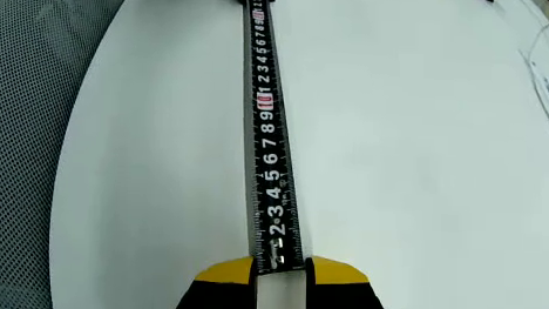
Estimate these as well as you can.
the tape measure physical width: 2.5 cm
the tape measure camera depth: 11.7 cm
